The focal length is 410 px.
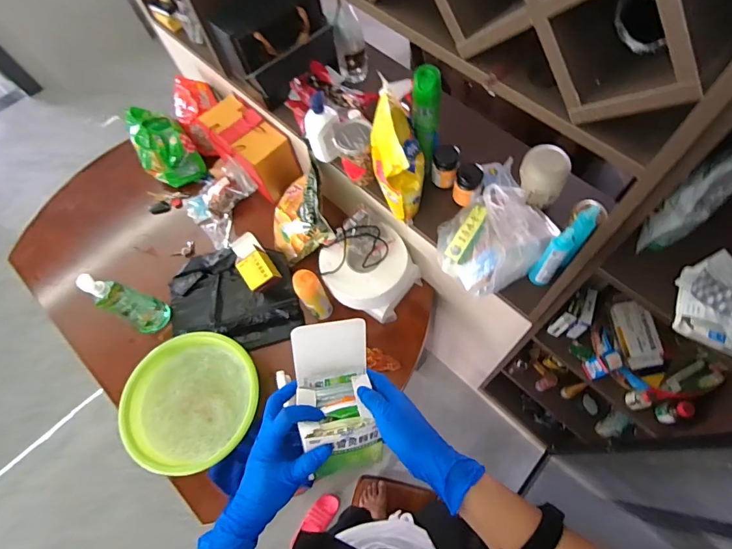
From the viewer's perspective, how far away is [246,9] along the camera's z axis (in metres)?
1.04

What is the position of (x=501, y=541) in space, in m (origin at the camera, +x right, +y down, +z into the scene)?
(0.132, 0.258, 0.380)

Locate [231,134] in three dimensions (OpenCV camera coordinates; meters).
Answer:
(-0.383, -0.404, 1.249)

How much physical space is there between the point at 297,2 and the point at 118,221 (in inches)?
41.63

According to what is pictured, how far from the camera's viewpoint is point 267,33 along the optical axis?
3.651ft

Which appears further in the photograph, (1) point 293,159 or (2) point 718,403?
(1) point 293,159

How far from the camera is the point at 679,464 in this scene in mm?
965

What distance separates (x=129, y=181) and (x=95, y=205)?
0.462 feet

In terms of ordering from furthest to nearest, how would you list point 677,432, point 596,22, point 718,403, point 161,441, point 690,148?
point 161,441, point 677,432, point 718,403, point 596,22, point 690,148

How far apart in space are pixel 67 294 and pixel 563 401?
1914 millimetres

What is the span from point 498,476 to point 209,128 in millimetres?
1571

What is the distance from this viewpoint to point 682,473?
0.97 m

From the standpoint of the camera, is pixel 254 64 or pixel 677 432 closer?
pixel 677 432

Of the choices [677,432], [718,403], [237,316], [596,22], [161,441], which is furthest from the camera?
[237,316]

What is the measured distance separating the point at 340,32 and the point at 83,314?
158.6 cm

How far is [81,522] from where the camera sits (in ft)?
5.57

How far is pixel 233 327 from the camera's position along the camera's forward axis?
3.841ft

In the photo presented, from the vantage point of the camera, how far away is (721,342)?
536mm

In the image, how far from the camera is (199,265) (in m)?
1.28

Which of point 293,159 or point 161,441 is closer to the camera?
point 161,441

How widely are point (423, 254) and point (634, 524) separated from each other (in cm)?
128.3

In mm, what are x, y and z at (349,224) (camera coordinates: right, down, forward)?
(-38, -128, 1069)

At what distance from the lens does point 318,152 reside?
3.479 ft
